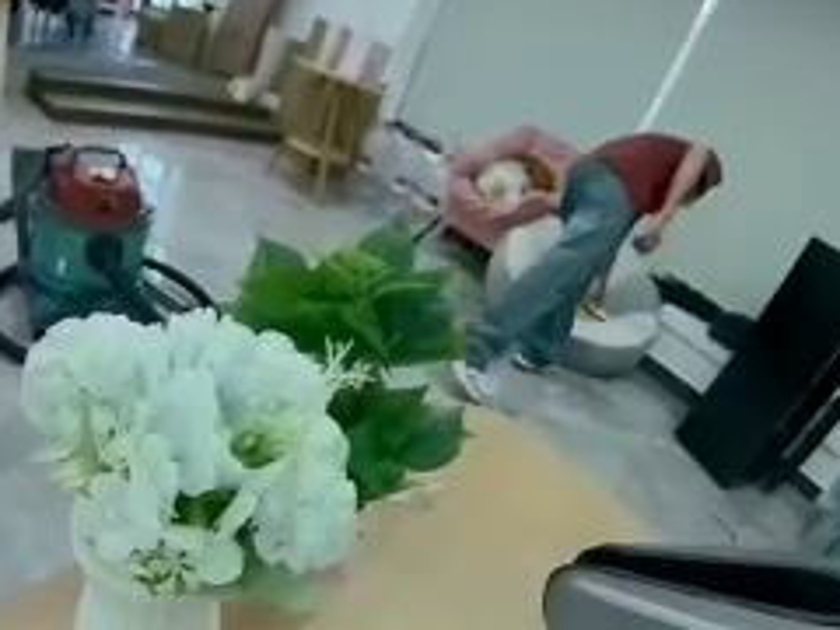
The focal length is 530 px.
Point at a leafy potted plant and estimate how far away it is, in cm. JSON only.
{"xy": [358, 306], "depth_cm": 34.8}
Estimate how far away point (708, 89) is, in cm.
243.2
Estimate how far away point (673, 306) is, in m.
2.70
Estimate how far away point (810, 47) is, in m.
2.07
